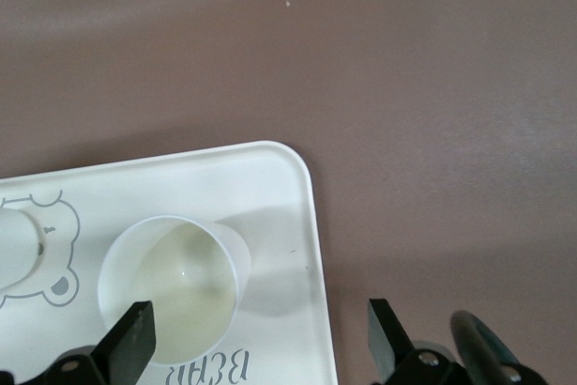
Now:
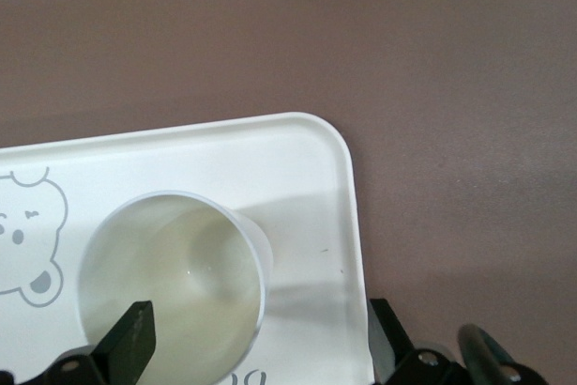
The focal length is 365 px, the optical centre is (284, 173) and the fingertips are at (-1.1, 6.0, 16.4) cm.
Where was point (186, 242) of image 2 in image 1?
[179, 249]
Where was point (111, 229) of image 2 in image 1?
[120, 247]
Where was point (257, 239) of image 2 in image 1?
[236, 244]
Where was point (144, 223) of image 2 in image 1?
[145, 238]
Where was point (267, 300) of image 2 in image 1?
[247, 292]
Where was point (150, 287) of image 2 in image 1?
[153, 286]
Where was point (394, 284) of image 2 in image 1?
[348, 275]
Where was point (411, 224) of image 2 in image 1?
[361, 228]
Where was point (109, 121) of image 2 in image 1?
[110, 150]
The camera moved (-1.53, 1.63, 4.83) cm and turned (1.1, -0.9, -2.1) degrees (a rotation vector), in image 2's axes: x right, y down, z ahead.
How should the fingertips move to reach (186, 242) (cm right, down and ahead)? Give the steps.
Match in image 1: (179, 249)
Lens distortion: small
Without the rotation = (179, 249) rotated by (-1.1, 0.9, 2.1) degrees = (182, 252)
Parallax in y = 252 - 242 = 10 px
Pixels from centre = 252 - 173 = 79 px
Depth = (focal length * move down - pixels from centre * move ahead) / parallax = (365 * 1.63 - 79 * 4.83) / 10 = (594.95 - 381.57) / 10 = 213.38 / 10 = 21.3 cm
Right of the camera = (x - centre x) * depth / focal length = (186 - 284) * 21.3 / 365 = -5.7 cm
Down from the camera = (y - centre y) * depth / focal length = (242 - 173) * 21.3 / 365 = 4.0 cm
From the fingertips = (right, down, depth) - fingertips = (-5.7, 4.0, 21.3) - (-1.1, 6.0, 16.4) = (-4.6, -2.0, 4.9) cm
If I closed now, would that point be between the fingertips? no
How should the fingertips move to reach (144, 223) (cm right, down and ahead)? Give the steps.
Match in image 1: (145, 238)
Lens distortion: small, but the parallax is too slight for a reliable depth
Depth by eye: about 17.2 cm
Right of the camera = (x - centre x) * depth / focal length = (144 - 284) * 17.2 / 365 = -6.6 cm
Down from the camera = (y - centre y) * depth / focal length = (223 - 173) * 17.2 / 365 = 2.4 cm
From the fingertips = (right, down, depth) - fingertips = (-6.6, 2.4, 17.2) - (-1.1, 6.0, 16.4) = (-5.5, -3.6, 0.8) cm
If I closed now, would that point be between the fingertips? no
